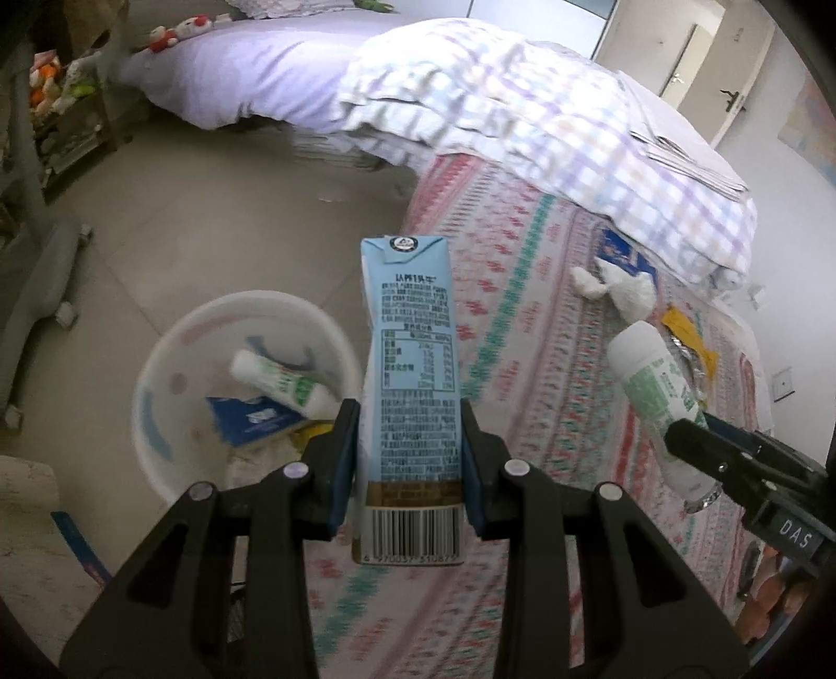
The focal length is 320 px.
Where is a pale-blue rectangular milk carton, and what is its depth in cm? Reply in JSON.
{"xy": [407, 512], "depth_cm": 8.2}
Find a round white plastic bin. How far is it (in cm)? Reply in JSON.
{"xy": [178, 446], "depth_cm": 21.2}
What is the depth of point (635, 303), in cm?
24.3
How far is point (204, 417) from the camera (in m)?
0.27
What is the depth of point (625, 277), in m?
0.27
